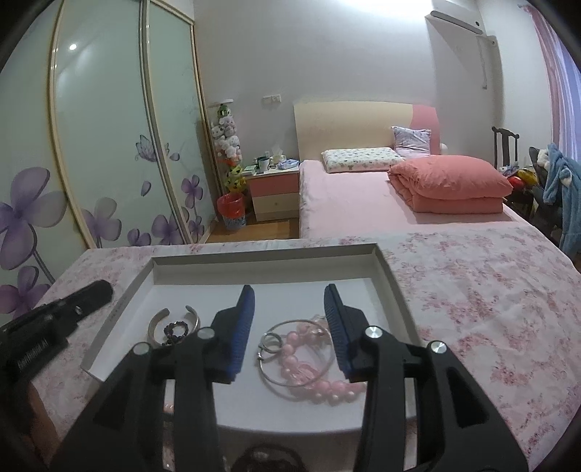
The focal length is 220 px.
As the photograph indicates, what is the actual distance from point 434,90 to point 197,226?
107.26 inches

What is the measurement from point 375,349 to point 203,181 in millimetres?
2121

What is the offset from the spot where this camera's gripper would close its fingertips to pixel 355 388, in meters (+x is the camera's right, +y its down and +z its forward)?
(0.052, 0.084, 0.013)

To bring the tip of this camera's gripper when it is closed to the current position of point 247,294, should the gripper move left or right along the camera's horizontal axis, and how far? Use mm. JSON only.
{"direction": "left", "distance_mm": 23}

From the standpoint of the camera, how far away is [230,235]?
195.3 cm

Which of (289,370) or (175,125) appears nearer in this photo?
(289,370)

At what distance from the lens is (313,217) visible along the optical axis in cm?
110.1

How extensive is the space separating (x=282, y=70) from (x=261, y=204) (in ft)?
4.33

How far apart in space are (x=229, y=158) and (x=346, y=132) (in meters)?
1.12

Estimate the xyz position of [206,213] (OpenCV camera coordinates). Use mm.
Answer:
(-776, -216, 1972)

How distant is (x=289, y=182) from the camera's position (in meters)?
1.87

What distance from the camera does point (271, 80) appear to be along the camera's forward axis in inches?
67.85

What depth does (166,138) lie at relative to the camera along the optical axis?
132.1 centimetres

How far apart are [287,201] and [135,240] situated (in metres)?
1.29

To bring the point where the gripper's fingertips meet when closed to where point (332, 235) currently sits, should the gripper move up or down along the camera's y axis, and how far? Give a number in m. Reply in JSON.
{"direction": "up", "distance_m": 0.043}

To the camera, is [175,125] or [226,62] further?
[226,62]

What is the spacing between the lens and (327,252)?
0.897 feet

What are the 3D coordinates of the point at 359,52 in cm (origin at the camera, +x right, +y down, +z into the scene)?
(66.9, -176.2, 150.1)

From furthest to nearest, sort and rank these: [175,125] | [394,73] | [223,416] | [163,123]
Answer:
[394,73], [175,125], [163,123], [223,416]

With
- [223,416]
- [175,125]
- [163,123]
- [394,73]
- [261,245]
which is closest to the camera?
[223,416]

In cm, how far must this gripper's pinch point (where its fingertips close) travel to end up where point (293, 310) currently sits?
11.2

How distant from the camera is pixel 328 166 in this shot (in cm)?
165.7

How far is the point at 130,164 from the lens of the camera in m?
1.02

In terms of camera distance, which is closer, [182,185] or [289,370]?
[289,370]

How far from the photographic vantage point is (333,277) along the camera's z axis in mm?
267

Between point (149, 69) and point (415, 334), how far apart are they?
5.860 ft

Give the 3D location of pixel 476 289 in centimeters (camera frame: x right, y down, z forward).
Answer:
(23.8, 6.7, 20.4)
